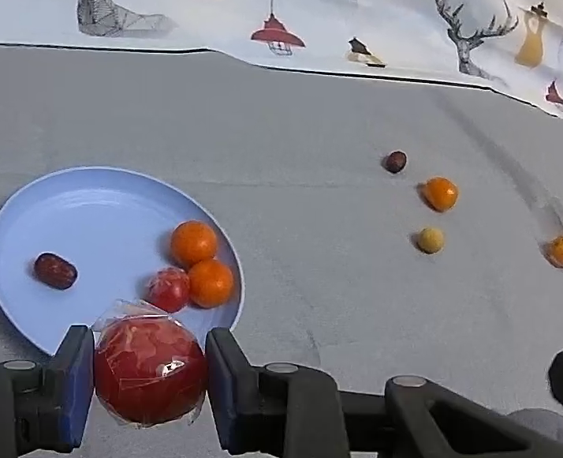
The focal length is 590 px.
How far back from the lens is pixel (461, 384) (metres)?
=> 0.514 m
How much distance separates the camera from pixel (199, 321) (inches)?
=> 17.6 in
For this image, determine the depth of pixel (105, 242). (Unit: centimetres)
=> 46.3 cm
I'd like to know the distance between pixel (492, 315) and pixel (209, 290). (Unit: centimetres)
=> 31.8 cm
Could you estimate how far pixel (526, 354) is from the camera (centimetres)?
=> 57.0 cm
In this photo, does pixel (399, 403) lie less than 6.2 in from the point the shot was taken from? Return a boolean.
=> true
